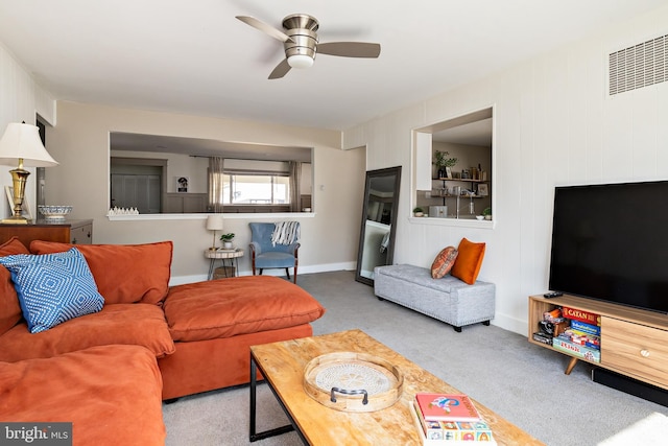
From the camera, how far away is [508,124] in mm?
3402

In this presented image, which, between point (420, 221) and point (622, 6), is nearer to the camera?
point (622, 6)

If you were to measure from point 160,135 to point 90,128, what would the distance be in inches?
32.2

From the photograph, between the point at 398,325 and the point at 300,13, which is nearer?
the point at 300,13

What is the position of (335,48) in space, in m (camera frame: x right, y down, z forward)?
(0.01, -1.19, 2.46)

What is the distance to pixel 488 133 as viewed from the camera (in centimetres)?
608

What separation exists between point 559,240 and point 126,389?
291 cm

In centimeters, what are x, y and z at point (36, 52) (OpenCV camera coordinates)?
(-257, -147, 311)

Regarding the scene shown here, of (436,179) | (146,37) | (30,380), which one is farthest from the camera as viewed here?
(436,179)

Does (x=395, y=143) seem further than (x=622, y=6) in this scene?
Yes

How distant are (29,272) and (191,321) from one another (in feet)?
2.71

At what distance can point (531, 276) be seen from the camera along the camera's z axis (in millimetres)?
3186

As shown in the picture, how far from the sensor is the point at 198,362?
2.10 m

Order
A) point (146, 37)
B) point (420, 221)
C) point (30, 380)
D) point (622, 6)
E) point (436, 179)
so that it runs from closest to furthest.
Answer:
point (30, 380)
point (622, 6)
point (146, 37)
point (420, 221)
point (436, 179)

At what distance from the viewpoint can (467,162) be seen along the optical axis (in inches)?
285

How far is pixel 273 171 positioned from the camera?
989 cm

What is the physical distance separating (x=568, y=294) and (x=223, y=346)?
2462 millimetres

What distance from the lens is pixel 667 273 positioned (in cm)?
215

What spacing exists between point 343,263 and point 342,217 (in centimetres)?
83

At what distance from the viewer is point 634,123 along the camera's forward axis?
2504 mm

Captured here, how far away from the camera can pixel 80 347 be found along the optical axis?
172 cm

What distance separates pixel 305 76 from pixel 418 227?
224 cm

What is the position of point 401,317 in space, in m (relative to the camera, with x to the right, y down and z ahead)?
(0.70, 0.98, 3.76)
